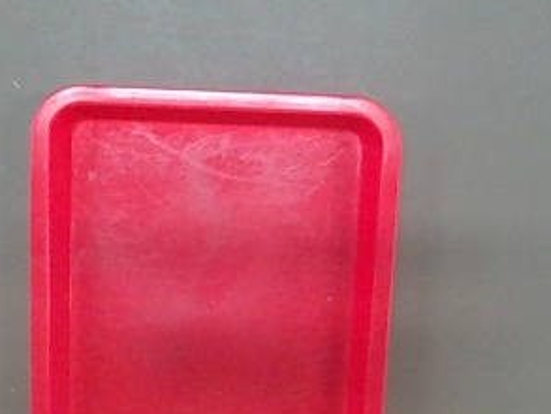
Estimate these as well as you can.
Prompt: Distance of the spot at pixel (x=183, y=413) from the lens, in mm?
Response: Roughly 570 mm from the viewpoint.

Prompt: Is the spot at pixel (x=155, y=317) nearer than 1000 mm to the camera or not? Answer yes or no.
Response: Yes

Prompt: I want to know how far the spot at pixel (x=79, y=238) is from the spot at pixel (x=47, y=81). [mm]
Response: It comes to 119 mm.

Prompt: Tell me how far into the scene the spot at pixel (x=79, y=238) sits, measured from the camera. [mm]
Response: Roughly 550 mm from the viewpoint.

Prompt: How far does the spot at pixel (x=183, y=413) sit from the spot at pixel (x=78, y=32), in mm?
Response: Looks like 303 mm.

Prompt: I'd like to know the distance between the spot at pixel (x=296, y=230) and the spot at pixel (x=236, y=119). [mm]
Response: They're about 96 mm apart.

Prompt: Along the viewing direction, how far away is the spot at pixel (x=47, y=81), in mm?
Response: Looks like 537 mm.

